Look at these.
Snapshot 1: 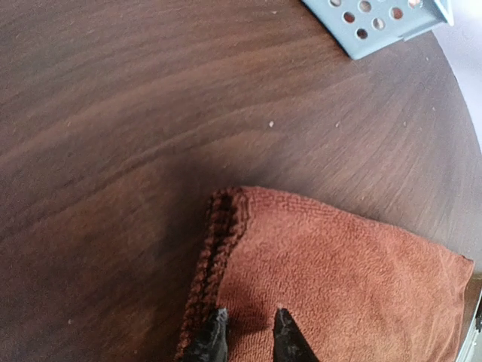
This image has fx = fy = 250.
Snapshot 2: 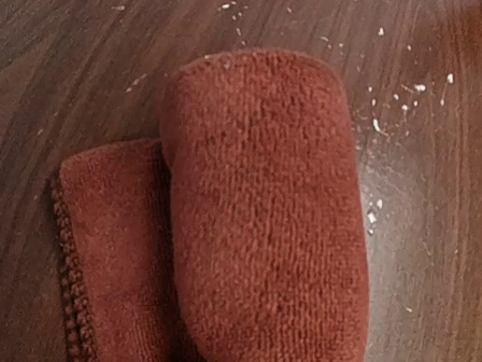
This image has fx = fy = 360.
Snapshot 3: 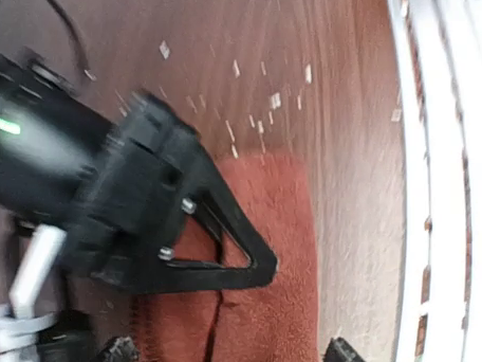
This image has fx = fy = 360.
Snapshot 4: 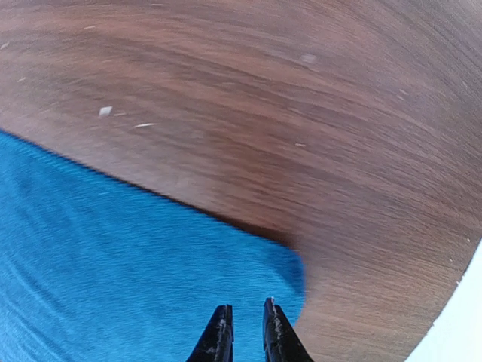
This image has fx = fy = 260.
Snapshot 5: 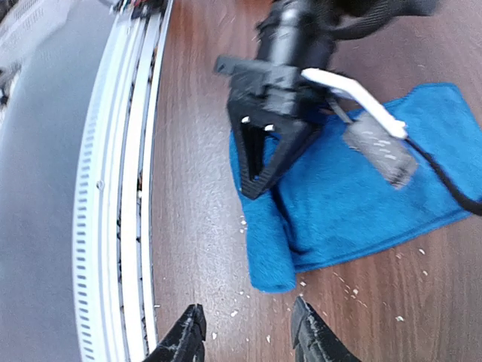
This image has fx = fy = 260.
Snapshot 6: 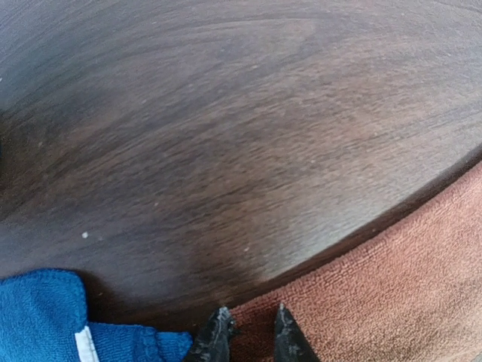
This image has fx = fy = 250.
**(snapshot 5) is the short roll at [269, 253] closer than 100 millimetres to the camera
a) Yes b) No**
b

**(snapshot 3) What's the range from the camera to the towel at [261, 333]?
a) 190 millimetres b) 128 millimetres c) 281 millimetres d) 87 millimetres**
a

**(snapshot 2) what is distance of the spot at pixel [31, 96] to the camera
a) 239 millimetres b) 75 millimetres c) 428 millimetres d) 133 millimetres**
d

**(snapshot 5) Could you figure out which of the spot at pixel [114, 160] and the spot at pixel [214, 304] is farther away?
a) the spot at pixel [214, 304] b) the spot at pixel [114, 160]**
b

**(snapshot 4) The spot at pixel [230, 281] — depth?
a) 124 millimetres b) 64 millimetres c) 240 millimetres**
a

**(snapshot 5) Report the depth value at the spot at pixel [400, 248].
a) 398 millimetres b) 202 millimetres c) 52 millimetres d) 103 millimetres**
b

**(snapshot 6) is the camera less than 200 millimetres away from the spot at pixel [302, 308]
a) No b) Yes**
b

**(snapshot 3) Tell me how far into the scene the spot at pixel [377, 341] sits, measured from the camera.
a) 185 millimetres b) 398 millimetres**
a

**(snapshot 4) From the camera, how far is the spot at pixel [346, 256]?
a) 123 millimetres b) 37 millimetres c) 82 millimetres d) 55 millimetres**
a

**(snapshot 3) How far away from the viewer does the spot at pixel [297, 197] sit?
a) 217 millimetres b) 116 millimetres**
a

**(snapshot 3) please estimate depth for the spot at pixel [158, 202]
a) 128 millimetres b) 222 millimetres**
a

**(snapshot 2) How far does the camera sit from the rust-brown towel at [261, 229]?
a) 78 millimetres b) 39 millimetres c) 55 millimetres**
a

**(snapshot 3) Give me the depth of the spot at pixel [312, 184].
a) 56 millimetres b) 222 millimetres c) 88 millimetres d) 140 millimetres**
b

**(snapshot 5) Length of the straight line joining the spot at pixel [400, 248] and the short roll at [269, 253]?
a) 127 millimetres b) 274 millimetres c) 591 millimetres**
a

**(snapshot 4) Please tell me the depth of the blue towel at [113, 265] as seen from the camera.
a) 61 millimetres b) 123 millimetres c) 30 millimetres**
b

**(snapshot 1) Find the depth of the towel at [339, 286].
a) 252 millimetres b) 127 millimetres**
b

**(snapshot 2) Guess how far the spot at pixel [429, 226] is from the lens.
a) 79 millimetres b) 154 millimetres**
b

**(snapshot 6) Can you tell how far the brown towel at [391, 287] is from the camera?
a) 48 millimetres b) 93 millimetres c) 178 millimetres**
b

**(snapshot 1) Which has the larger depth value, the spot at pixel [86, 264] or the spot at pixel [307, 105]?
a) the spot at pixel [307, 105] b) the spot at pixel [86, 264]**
a

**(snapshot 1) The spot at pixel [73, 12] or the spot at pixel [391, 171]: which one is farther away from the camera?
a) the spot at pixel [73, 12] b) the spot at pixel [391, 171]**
b

